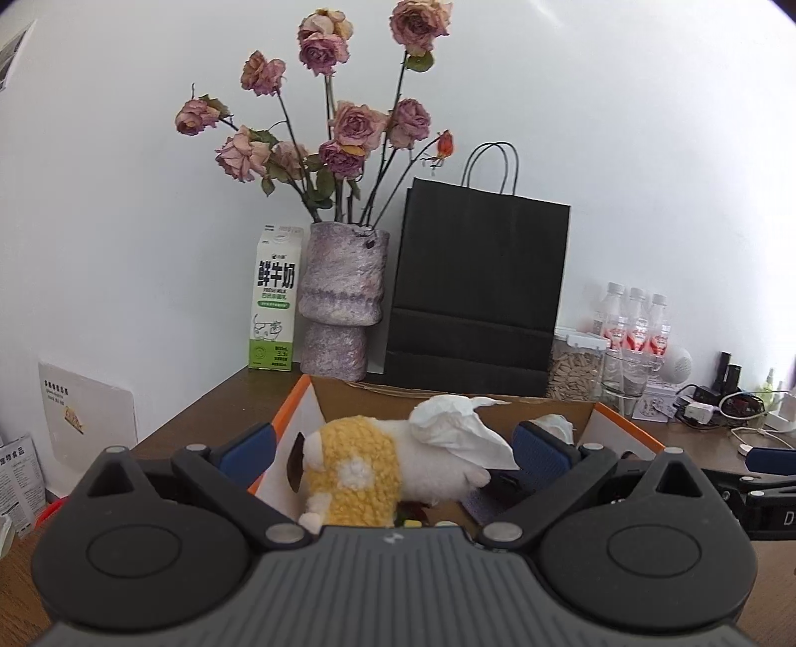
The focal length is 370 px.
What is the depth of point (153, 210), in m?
0.632
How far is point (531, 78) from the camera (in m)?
0.571
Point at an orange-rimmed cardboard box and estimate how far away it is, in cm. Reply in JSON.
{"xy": [344, 400], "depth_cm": 36.7}
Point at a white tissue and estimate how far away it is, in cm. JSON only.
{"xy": [443, 421], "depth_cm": 21.8}
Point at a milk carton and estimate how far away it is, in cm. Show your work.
Position in the image: (274, 299)
Edges: (269, 368), (281, 226)
Span in pixels = √((281 - 269)² + (368 - 226)²) = 143 px
Actual span ≈ 23.2 cm
Distance = focal length · actual span / span in pixels = 370 · 23.2 / 143 = 60.0 cm
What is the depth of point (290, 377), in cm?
56.0
